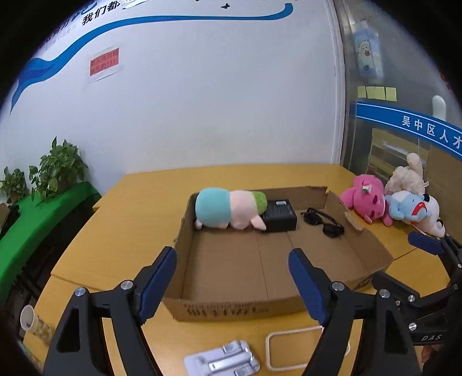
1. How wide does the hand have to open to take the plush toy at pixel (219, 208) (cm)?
About 8.5 cm, judging by the image.
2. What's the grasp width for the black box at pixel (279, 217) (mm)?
Close to 94 mm.
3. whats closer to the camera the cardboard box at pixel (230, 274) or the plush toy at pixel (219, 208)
Going with the cardboard box.
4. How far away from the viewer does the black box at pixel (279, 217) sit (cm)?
44.7 cm from the camera.
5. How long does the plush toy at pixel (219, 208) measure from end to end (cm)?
Roughly 17.9 cm.
